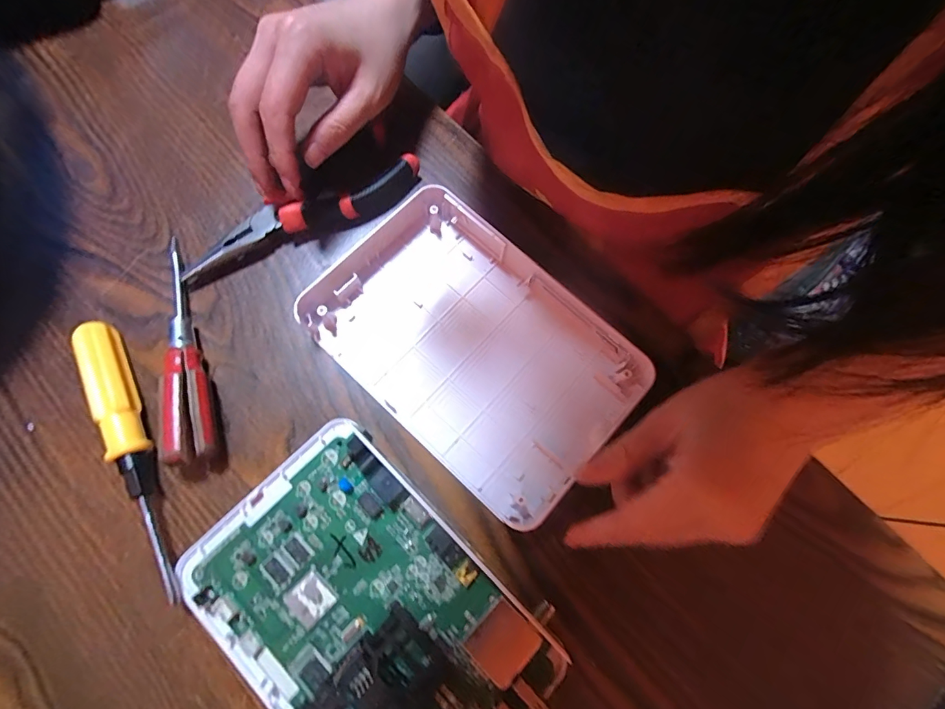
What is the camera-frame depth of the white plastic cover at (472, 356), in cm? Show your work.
Edges: (352, 247), (597, 451)
Physical size across the view ≈ 18.8 cm
Size in the image = √((597 − 352)² + (451 − 247)²) = 319 px
Focal length ≈ 430 px
Depth = focal length × physical size / size in the image = 430 × 18.8 / 319 = 25.3 cm
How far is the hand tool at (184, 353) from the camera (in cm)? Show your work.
Edges: (174, 237), (173, 465)
Physical size across the view ≈ 13.1 cm
Size in the image = √((174 − 173)² + (465 − 237)²) = 228 px
Depth = focal length × physical size / size in the image = 430 × 13.1 / 228 = 24.7 cm
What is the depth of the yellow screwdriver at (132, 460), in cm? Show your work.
Edges: (91, 320), (171, 604)
Physical size across the view ≈ 15.8 cm
Size in the image = √((171 − 91)² + (604 − 320)²) = 295 px
Depth = focal length × physical size / size in the image = 430 × 15.8 / 295 = 23.0 cm
